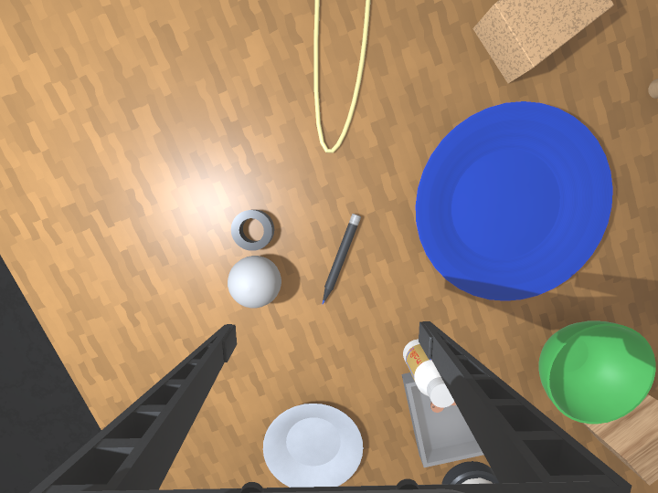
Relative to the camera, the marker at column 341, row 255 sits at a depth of 41.5 cm.
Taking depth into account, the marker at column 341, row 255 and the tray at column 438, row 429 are 30.7 cm apart.
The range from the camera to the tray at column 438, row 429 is 46.7 cm.
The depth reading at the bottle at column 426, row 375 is 37.4 cm.
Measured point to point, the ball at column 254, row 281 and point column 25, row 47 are 40.7 cm apart.
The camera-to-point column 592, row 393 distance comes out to 43.9 cm.
